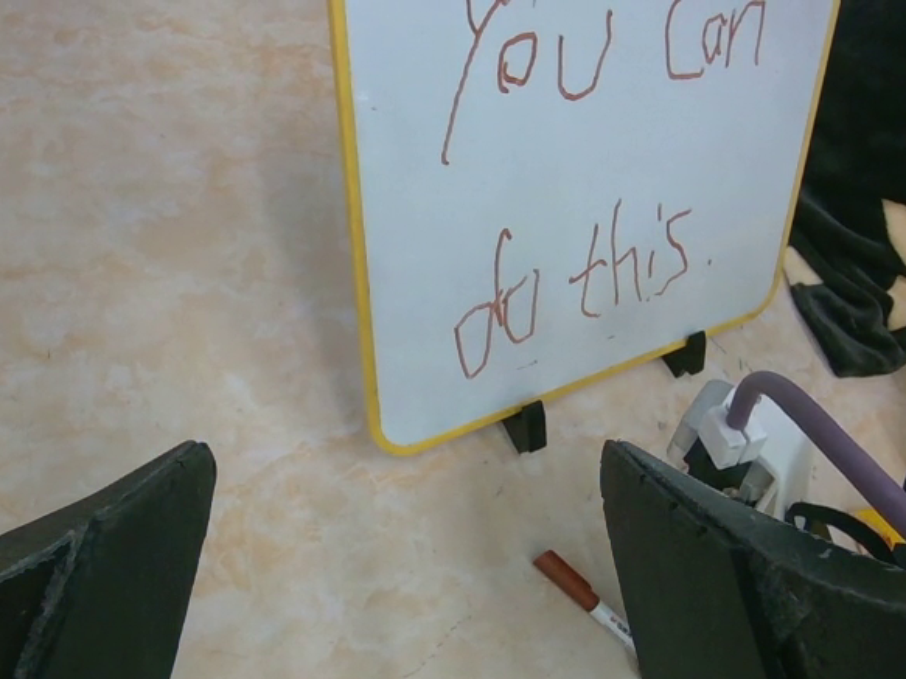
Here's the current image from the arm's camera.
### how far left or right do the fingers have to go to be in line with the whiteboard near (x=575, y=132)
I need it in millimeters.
right by 88 mm

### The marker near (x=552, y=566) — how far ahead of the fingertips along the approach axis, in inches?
3.2 in

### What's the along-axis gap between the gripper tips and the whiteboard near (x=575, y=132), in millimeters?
239 mm

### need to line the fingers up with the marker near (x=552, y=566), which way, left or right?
right

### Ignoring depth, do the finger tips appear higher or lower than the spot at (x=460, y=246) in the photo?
lower

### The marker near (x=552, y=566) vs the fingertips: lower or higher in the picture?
lower

